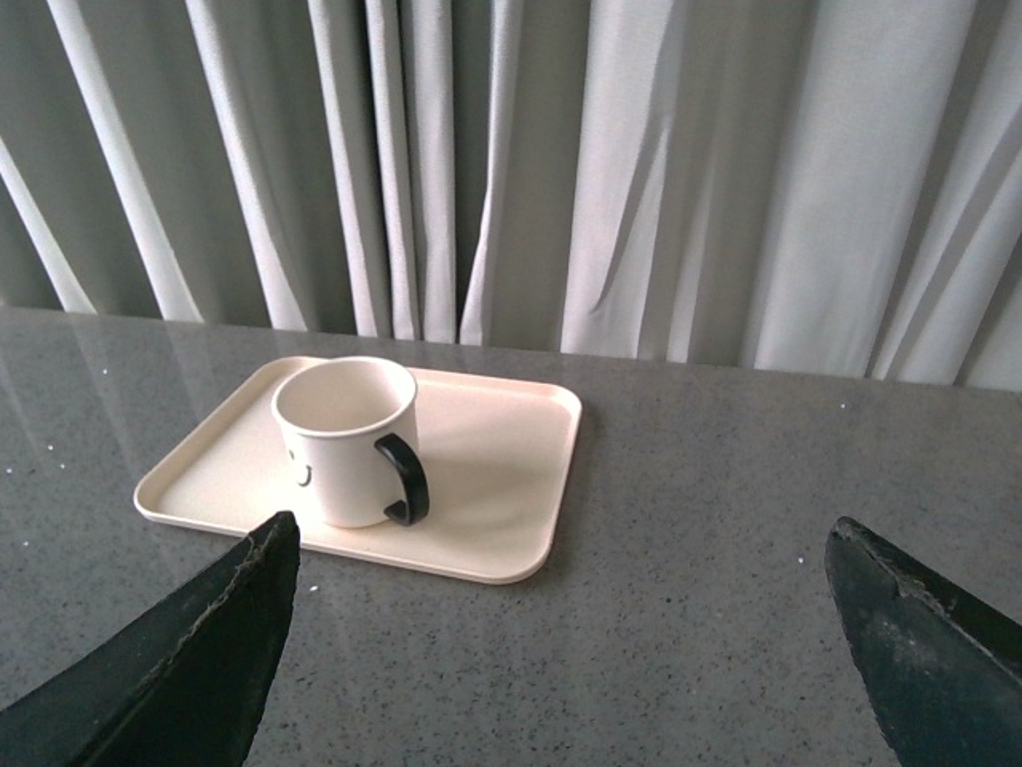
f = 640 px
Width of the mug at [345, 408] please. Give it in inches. 3.2
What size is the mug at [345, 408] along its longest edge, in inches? 4.7
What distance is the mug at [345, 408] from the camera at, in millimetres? 459
